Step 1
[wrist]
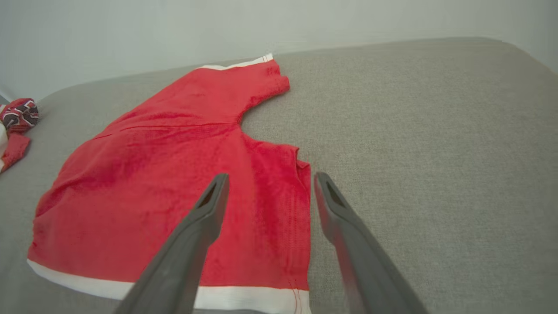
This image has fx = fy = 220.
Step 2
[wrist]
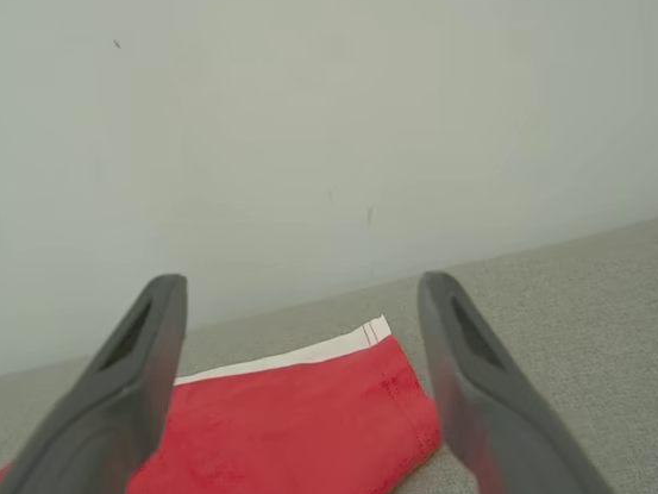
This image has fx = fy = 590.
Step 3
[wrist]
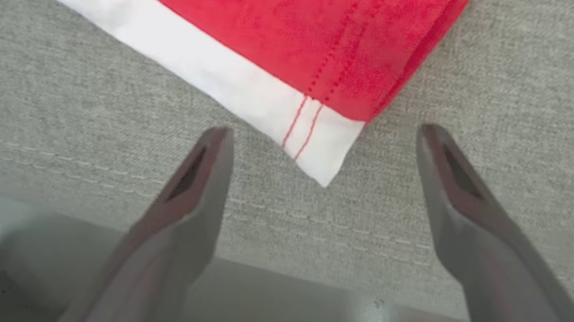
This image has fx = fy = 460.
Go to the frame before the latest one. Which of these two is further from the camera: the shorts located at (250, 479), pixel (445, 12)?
Pixel (445, 12).

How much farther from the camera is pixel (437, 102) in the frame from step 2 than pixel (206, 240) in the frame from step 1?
47.2 cm.

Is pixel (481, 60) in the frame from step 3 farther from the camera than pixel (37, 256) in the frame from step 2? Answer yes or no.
No.

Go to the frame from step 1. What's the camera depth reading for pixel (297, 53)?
39.6 cm.

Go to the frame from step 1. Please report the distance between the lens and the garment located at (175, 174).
22.4 cm.

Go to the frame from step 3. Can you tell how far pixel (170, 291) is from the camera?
7.8 cm.

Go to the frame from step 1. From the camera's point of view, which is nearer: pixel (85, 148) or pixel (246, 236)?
Pixel (246, 236).

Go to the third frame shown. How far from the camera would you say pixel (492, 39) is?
10.5 cm.

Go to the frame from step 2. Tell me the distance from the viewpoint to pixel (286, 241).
63.0 cm.

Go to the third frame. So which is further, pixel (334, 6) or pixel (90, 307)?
Pixel (334, 6).

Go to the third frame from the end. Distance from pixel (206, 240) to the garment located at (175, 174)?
17.0 cm.

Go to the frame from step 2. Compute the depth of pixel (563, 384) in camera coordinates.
31.5 cm.

